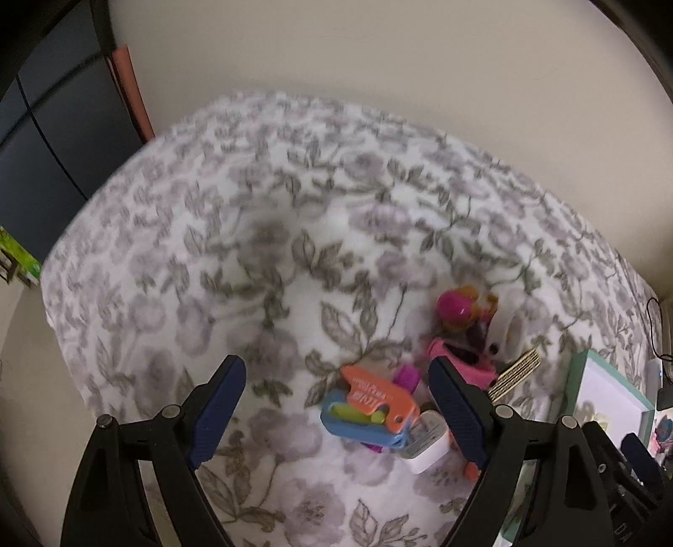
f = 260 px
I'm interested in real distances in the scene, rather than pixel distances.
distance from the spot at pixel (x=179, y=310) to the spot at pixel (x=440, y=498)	0.320 metres
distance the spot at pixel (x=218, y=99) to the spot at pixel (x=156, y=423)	0.751 metres
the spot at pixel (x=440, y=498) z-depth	0.160 metres
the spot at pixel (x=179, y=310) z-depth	0.242 metres
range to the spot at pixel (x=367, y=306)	0.244 metres
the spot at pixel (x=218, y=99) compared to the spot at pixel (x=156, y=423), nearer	the spot at pixel (x=156, y=423)
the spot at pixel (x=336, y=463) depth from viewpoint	0.181 metres
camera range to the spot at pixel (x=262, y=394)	0.208 metres
